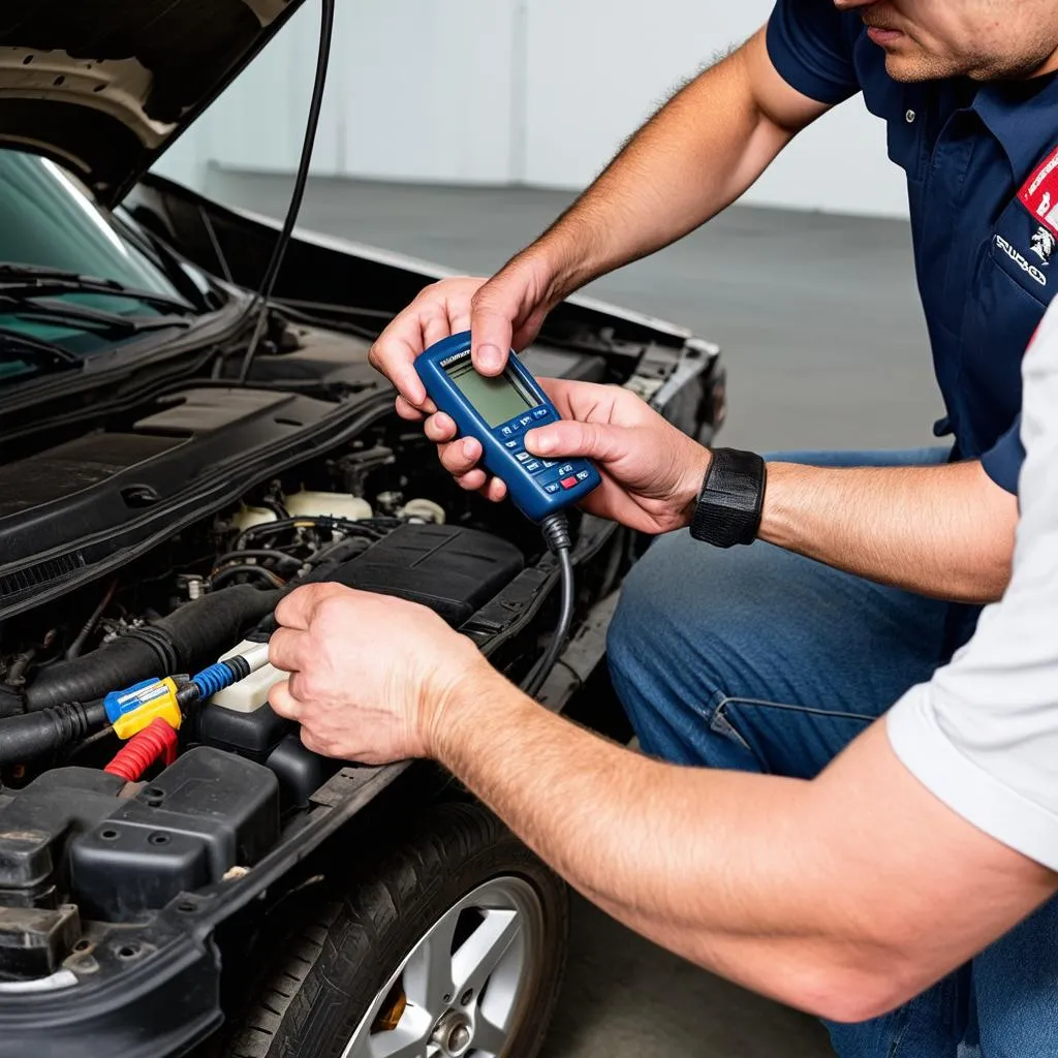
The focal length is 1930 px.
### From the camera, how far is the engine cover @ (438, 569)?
approximately 1.46 m

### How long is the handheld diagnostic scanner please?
approximately 0.15 m

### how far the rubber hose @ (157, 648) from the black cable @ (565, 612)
approximately 0.28 m

